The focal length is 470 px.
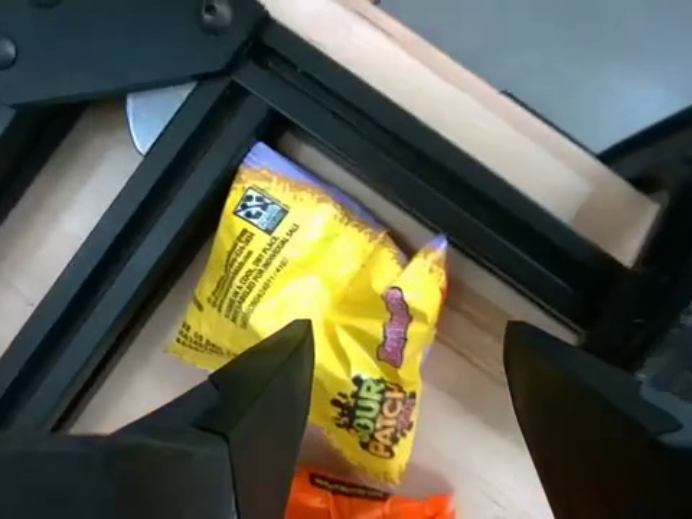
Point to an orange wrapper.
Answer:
(369,500)

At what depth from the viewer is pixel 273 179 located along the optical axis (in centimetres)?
12.4

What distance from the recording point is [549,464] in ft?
0.274

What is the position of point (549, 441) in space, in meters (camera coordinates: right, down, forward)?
(0.038, 0.034, 0.083)

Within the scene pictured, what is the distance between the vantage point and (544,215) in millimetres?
117

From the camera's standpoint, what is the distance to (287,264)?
121mm

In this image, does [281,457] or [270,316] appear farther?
[270,316]

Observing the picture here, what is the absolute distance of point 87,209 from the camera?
0.139 metres

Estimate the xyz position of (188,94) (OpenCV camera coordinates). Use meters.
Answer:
(-0.042, -0.044, 0.127)

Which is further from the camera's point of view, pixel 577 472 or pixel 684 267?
pixel 684 267

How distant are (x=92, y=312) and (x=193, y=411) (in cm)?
8.1

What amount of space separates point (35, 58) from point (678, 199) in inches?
6.42

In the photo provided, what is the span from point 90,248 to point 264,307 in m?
0.050

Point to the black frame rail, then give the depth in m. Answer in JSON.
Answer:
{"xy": [384, 172], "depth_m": 0.125}

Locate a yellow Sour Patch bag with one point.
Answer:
[319,339]

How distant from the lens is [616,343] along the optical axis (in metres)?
0.109

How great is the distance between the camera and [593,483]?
7.0 centimetres

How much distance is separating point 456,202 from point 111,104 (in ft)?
0.335

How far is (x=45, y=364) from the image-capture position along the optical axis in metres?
0.133

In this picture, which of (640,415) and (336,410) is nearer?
(640,415)
